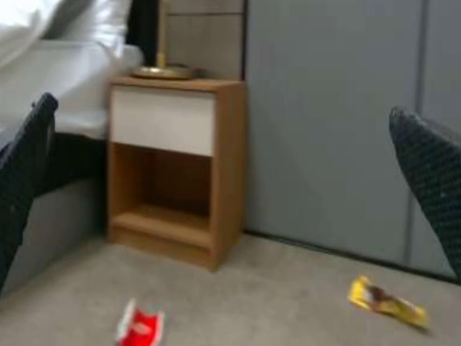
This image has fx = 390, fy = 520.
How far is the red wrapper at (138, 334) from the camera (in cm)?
81.5
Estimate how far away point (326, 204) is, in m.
1.298
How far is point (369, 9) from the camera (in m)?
1.187
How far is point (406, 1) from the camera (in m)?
1.140
